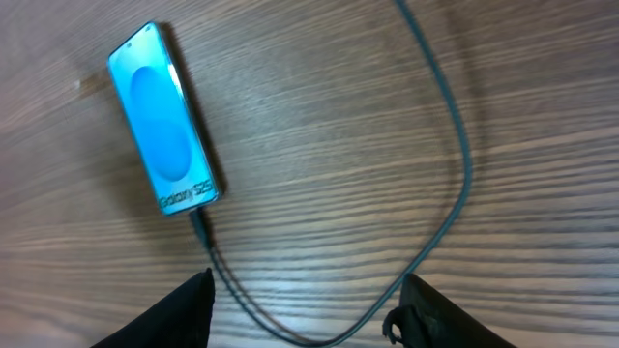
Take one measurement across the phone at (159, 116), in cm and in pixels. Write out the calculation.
True span ≈ 14.3 cm
Endpoints: (130, 37), (194, 207)
Span in pixels = √((194 - 130)² + (207 - 37)²) = 182 px
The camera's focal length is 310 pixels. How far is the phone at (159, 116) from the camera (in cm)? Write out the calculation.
Distance from the camera = focal length · true span / span in pixels = 310 · 14.3 / 182 = 24.4 cm
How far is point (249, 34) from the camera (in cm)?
21.1
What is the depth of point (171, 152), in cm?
24.9
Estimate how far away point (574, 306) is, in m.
0.162
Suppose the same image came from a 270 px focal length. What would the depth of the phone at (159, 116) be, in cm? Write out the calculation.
Distance from the camera = focal length · true span / span in pixels = 270 · 14.3 / 182 = 21.2 cm
